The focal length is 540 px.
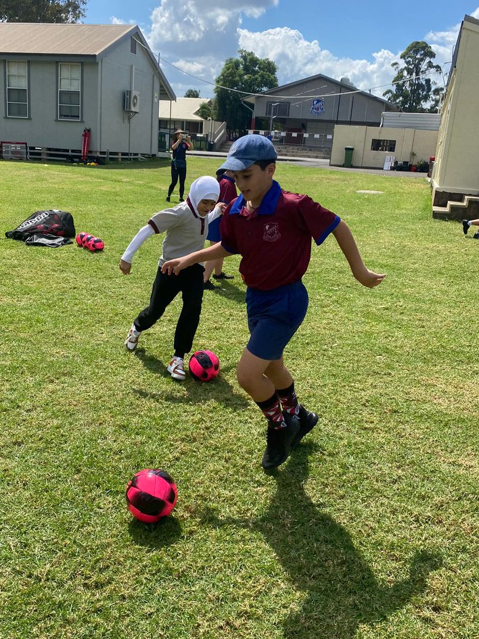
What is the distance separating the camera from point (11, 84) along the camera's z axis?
84.0ft

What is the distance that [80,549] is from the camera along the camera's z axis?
8.81ft

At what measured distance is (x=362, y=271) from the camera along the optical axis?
3195 millimetres

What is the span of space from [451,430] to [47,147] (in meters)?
26.2

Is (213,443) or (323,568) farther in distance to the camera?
(213,443)

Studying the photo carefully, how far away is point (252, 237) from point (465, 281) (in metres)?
6.16

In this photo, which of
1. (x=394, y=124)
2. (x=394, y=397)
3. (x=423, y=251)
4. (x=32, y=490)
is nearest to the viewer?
(x=32, y=490)

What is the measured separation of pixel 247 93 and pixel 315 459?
6469cm

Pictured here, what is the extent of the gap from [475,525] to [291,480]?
41.9 inches

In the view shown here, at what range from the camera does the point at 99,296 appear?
6715 millimetres

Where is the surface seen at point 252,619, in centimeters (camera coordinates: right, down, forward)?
(6, 132, 237)

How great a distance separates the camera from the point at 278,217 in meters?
3.07

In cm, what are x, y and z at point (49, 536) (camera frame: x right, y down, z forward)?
(-98, 112, 276)

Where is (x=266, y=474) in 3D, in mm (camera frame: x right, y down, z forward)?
(169, 990, 3451)

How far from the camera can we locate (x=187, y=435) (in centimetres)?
380

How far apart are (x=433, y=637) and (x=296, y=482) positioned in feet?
3.98

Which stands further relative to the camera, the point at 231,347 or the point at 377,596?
the point at 231,347

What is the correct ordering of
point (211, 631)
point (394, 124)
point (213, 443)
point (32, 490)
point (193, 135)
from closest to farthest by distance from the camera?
1. point (211, 631)
2. point (32, 490)
3. point (213, 443)
4. point (394, 124)
5. point (193, 135)

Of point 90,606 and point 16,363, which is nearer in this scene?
point 90,606

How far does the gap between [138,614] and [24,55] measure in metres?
27.7

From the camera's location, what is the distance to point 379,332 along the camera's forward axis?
6.08 m

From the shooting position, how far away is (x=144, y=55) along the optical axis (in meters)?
31.2

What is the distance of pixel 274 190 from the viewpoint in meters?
3.10
